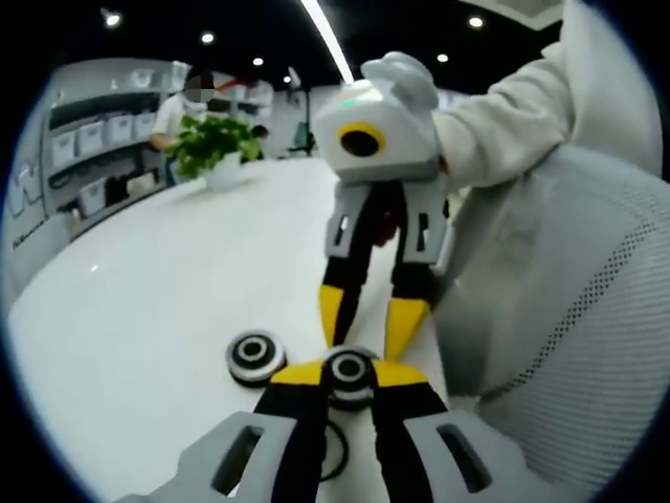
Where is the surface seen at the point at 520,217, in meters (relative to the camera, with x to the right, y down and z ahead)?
(0.159, -0.036, 0.151)

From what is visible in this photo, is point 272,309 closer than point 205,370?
No

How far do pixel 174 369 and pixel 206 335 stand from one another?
44 millimetres

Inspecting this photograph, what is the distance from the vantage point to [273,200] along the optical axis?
0.513 m

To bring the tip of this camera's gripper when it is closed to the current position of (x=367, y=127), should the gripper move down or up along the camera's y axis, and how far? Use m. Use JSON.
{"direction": "up", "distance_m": 0.128}

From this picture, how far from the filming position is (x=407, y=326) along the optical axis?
0.122 m

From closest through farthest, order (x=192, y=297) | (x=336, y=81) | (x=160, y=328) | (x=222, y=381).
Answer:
(x=222, y=381) < (x=160, y=328) < (x=192, y=297) < (x=336, y=81)

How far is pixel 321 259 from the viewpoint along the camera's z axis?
10.68 inches

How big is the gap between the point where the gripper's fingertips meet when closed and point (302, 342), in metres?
0.058

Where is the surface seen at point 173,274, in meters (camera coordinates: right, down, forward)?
(-0.225, 0.022, 0.232)

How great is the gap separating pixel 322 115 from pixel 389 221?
10.0cm

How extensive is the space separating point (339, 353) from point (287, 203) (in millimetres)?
418

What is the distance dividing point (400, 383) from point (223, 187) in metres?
0.831

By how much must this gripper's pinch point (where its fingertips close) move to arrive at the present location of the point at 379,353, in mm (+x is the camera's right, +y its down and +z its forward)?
(24, 13, 37)

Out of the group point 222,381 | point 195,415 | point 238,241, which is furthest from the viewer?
point 238,241

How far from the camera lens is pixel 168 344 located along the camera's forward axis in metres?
0.139

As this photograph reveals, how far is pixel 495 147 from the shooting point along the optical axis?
0.156m

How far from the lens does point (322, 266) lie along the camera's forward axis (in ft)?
0.841

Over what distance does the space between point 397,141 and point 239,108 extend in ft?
13.350

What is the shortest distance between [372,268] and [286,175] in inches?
30.37

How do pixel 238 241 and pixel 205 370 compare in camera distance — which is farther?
pixel 238 241

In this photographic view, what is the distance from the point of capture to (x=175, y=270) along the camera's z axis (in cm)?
23.8

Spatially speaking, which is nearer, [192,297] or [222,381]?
[222,381]

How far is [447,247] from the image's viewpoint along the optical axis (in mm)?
125

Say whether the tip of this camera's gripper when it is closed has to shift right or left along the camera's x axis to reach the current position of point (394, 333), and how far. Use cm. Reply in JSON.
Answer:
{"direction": "right", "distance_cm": 2.7}

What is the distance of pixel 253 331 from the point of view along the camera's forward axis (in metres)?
0.144

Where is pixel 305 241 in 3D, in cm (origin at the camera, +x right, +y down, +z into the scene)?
(-5.4, -2.2, 31.5)
